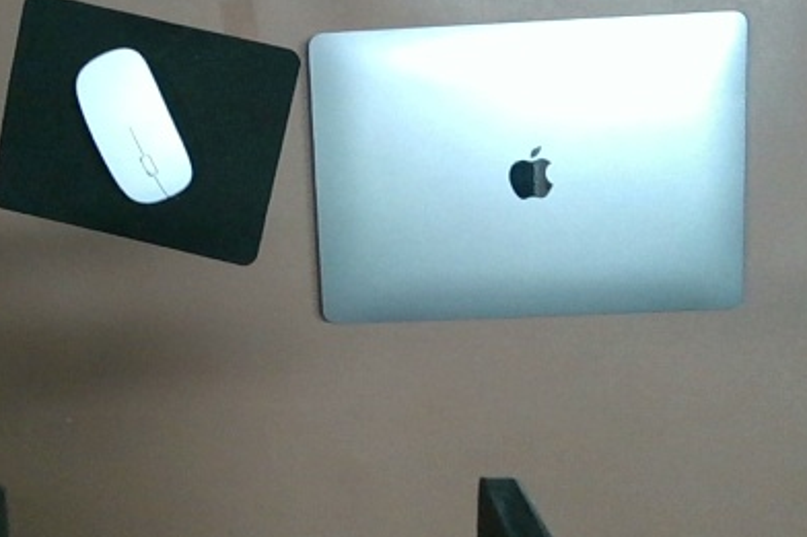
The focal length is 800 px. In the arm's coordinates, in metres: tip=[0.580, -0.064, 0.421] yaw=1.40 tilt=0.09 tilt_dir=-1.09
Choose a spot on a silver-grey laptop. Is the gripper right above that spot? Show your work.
Silver-grey laptop: at (534, 167)
Where the gripper would land: (324, 201)
Error right in the image ≈ 0.150 m
Error up in the image ≈ 0.024 m
Image right, in the arm's axes = (cos(yaw), sin(yaw)) = (cos(1.40), sin(1.40)) = (0.170, 0.985)
Image up, in the arm's axes = (-sin(yaw), cos(yaw)) = (-0.985, 0.170)
Move = error right × image right + error up × image up = 0.150 × (0.170, 0.985) + 0.024 × (-0.985, 0.170) = (0.002, 0.152) m
New position = tip + move = (0.580, -0.064) + (0.002, 0.152) = (0.582, 0.088) m
Length of the move = √(0.002² + 0.152²) = 0.152 m
Lined up (within 0.02 m)? 0.152 ≥ 0.02, so no
